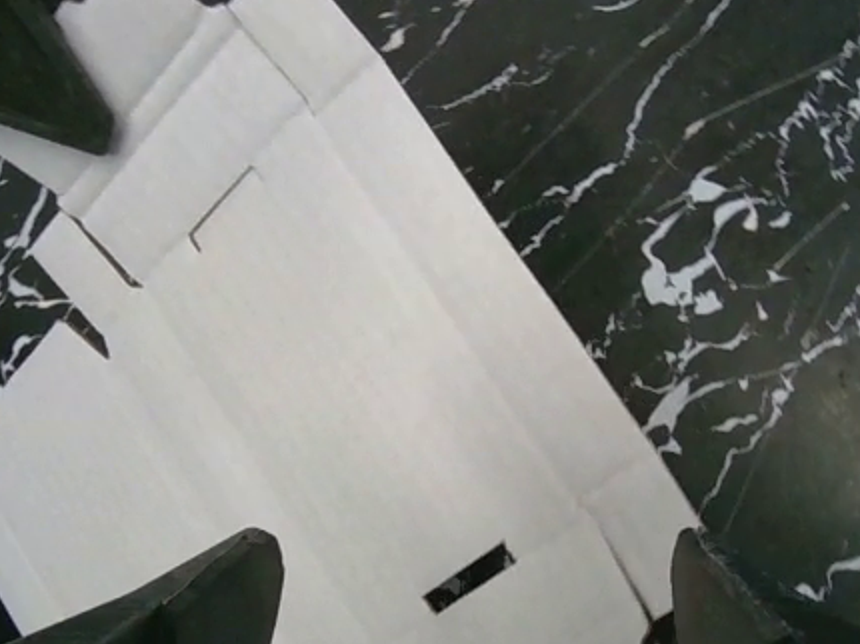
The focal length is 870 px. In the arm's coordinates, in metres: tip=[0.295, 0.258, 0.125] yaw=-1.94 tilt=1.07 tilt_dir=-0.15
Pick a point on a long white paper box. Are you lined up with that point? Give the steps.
Long white paper box: pixel (347, 395)
Where the gripper would land, going straight down: (624, 560)
Offset right in the picture ≈ -0.071 m
Offset up in the picture ≈ 0.048 m
Picture right, in the arm's axes = (cos(yaw), sin(yaw)) = (cos(-1.94), sin(-1.94)) = (-0.361, -0.933)
Picture up, in the arm's axes = (-sin(yaw), cos(yaw)) = (0.933, -0.361)
Move = offset right × picture right + offset up × picture up = -0.071 × (-0.361, -0.933) + 0.048 × (0.933, -0.361) = (0.070, 0.049) m
Target = tip + move = (0.295, 0.258) + (0.070, 0.049) = (0.365, 0.307) m
Distance to move = √(0.070² + 0.049²) = 0.085 m
Lined up (within 0.02 m)? 0.085 ≥ 0.02, so no
